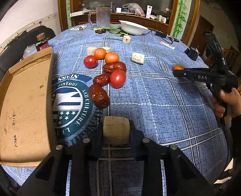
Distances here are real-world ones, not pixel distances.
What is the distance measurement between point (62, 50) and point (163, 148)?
35.8cm

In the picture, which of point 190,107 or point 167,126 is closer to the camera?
point 167,126

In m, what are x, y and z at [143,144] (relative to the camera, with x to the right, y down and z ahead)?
(0.025, 0.041, 0.073)

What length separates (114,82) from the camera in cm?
15.5

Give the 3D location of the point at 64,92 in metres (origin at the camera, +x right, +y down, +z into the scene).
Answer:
(-0.096, -0.011, 0.156)

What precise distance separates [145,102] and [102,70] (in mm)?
103

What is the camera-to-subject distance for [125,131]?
0.317ft

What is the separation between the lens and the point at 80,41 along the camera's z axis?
0.284 meters

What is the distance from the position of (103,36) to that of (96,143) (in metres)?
0.397

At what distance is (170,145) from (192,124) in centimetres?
11.8

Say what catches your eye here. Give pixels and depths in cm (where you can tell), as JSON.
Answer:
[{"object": "jar", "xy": [42, 43]}, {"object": "tangerine", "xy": [178, 67], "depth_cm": 20.3}, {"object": "cardboard box", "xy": [25, 105]}, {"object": "plastic jug", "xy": [103, 16]}, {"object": "beige sugarcane chunk", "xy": [117, 129], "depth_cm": 9.6}, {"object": "white bowl", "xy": [133, 27], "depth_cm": 32.3}]

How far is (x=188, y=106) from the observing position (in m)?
0.154

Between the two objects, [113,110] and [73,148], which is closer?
[73,148]

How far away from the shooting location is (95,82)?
0.519ft

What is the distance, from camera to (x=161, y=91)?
0.174 metres

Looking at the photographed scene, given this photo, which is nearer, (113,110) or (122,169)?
(122,169)

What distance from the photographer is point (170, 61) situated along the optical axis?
254 millimetres

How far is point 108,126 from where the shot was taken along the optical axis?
98mm
